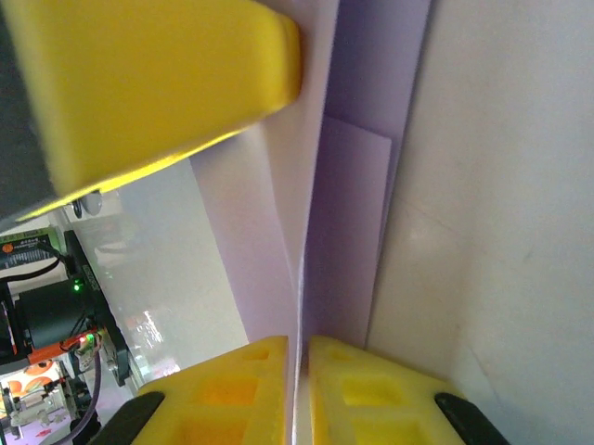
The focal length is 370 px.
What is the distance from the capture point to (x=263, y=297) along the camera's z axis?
0.374 ft

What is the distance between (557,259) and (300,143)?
0.05m

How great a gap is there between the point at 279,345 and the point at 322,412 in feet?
0.08

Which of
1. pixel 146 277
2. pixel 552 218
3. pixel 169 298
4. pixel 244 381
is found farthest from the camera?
pixel 146 277

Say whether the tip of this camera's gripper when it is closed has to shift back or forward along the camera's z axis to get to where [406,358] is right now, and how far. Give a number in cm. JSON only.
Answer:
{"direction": "back", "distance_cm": 1.9}

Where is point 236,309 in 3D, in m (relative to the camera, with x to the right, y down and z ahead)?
(-0.021, 0.032, 0.133)

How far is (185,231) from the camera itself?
0.512ft

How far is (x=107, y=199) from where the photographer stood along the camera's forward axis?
0.26 meters

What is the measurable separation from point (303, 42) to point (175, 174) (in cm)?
9.5

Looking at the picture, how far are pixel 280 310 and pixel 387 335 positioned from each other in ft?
0.12

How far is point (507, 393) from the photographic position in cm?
6.0

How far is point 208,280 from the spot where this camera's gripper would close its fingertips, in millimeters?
66

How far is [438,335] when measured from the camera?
0.223 feet

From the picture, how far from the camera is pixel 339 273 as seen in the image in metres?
0.08

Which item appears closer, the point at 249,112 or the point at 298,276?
the point at 249,112

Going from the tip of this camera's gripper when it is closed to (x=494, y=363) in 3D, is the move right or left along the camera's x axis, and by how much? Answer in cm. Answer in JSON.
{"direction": "right", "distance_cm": 3.2}

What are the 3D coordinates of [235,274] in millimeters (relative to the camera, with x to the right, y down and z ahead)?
(-21, 18, 126)

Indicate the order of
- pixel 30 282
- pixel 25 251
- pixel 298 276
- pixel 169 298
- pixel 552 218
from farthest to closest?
pixel 25 251 > pixel 30 282 > pixel 169 298 > pixel 298 276 > pixel 552 218

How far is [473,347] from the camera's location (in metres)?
0.06

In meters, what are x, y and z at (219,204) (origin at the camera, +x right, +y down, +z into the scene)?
(-0.025, -0.006, 0.122)

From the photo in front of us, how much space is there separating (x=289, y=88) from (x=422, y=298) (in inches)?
1.84

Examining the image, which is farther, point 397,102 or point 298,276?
point 298,276

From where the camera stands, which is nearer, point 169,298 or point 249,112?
point 249,112

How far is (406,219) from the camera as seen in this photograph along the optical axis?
6.8cm

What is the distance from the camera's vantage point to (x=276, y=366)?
0.07m

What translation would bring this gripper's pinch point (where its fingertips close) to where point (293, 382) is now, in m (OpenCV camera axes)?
(-0.002, 0.009, 0.003)
